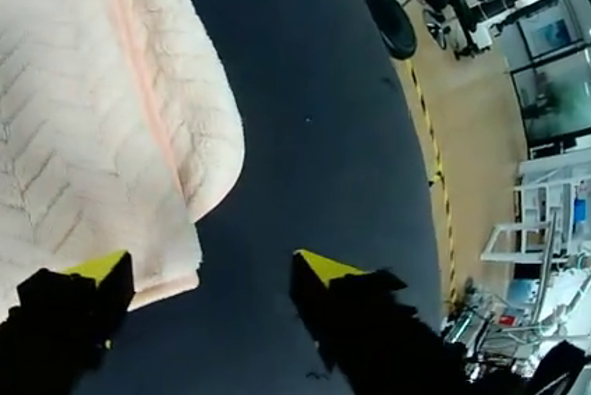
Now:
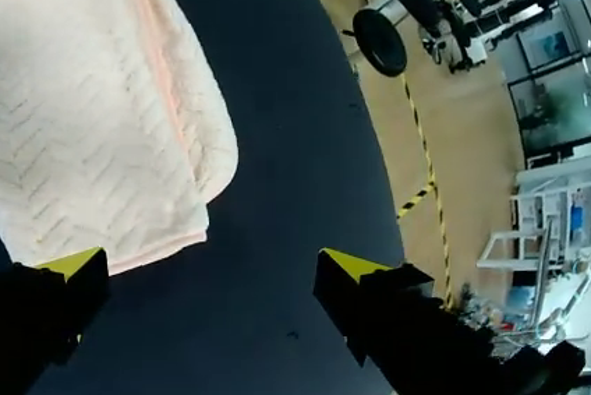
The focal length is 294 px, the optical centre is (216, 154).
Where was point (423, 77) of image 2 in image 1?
[429, 62]
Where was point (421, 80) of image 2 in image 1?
[427, 65]
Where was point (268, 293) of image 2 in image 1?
[285, 333]
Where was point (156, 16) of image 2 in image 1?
out of view
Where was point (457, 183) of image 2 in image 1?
[463, 174]
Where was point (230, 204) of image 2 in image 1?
[233, 218]
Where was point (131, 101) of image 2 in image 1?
[80, 67]
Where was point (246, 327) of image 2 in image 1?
[255, 375]
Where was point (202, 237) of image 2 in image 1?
[190, 282]
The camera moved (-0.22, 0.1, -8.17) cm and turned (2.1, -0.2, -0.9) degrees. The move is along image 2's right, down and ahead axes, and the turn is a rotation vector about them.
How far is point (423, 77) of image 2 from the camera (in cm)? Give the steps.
Same point in image 1: (429, 62)
Lens distortion: too large to triangulate
Depth by eye ~ 153.8 cm
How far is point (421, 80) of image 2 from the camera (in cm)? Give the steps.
Same point in image 1: (427, 65)
Lens distortion: too large to triangulate
Depth by eye ~ 152.3 cm
